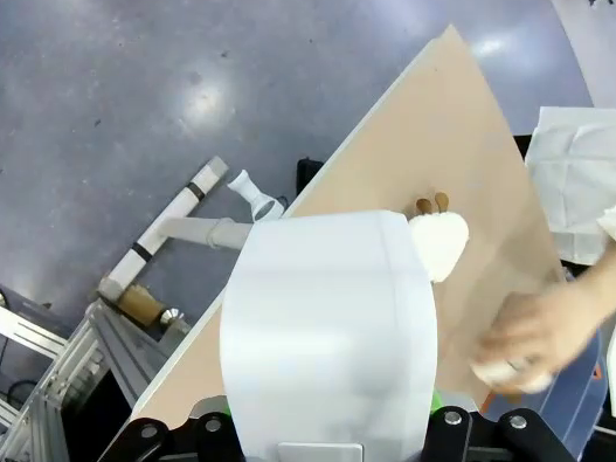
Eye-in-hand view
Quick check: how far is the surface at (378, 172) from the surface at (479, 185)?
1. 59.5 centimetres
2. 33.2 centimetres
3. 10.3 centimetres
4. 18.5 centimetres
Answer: 4
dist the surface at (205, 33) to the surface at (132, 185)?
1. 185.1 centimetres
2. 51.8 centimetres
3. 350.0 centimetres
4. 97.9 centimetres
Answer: 2
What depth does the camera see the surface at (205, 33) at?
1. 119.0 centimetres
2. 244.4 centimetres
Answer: 1
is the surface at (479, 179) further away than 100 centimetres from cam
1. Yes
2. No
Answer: 2
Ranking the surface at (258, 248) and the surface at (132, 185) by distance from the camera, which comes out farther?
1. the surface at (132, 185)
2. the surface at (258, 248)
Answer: 1
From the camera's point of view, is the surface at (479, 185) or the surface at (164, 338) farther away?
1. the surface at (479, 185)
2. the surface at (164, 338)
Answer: 2
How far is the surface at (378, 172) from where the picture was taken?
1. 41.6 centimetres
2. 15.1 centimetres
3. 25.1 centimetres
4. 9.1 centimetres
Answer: 1
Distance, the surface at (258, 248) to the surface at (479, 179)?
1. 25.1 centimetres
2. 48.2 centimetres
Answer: 2
